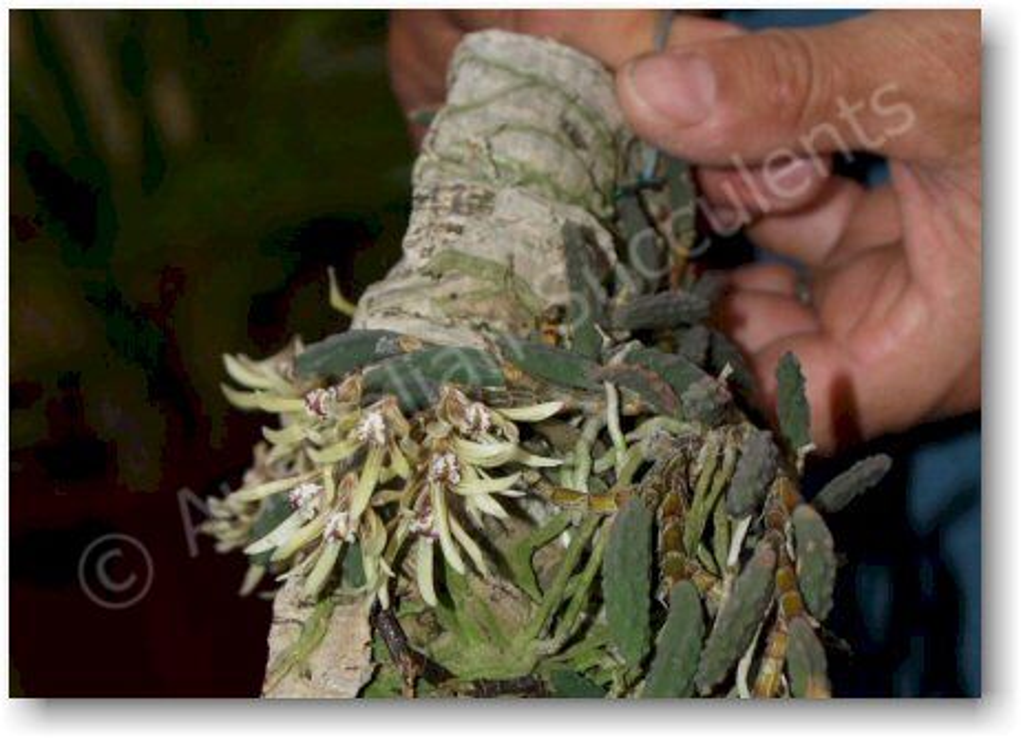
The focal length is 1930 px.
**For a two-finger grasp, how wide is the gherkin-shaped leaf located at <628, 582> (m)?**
0.008 metres

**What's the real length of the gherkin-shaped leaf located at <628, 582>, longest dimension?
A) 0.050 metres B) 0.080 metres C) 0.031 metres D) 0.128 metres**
C)

